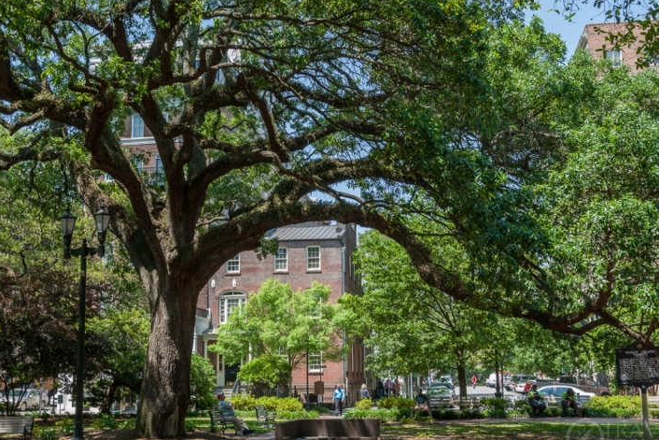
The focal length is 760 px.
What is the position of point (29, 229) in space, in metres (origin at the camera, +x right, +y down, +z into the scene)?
(-11.70, 0.36, 29.68)

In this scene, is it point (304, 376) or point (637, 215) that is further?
point (304, 376)

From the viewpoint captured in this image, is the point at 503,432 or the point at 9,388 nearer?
the point at 503,432

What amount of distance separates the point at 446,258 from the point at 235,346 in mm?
16852

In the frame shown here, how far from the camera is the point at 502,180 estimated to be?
1220 cm

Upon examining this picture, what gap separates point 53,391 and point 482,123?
2413 cm

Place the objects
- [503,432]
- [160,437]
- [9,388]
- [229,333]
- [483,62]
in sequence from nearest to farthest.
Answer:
[483,62]
[160,437]
[503,432]
[9,388]
[229,333]

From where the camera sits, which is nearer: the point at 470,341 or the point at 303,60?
the point at 303,60

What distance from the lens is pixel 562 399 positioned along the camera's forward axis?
106 ft

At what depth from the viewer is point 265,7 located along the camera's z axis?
544 inches

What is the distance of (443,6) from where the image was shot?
12.5 m

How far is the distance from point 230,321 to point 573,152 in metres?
27.3

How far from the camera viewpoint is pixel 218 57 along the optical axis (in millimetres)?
18458

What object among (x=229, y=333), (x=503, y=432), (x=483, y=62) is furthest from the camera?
(x=229, y=333)

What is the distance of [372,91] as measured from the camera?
14892 mm

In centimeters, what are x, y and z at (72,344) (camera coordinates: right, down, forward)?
(-832, 402, 2457)

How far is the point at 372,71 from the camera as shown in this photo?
14.6 meters

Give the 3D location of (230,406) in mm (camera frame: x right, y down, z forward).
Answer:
(-2913, 5471, 22202)

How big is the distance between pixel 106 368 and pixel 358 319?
9.97 meters

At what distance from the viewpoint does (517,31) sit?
17.9 meters

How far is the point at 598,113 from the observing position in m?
19.7

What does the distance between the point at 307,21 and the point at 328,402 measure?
3398 cm

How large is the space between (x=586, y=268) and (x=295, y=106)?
7.69 metres
